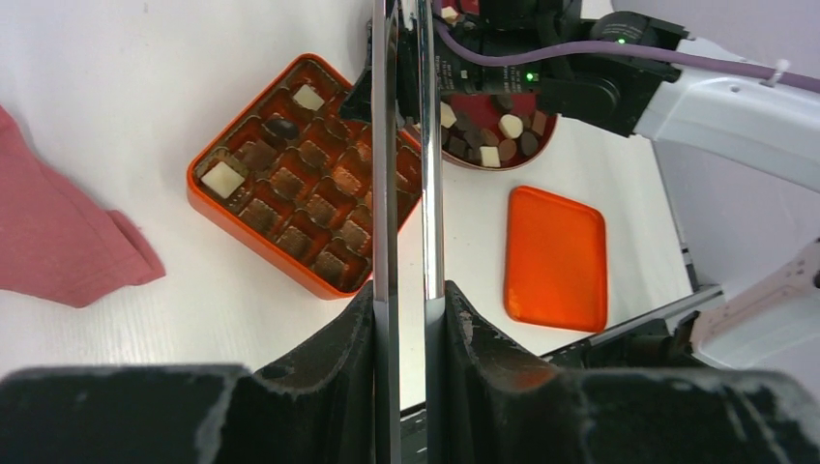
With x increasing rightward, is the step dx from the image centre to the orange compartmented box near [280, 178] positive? no
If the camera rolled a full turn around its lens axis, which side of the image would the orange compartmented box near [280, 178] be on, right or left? left
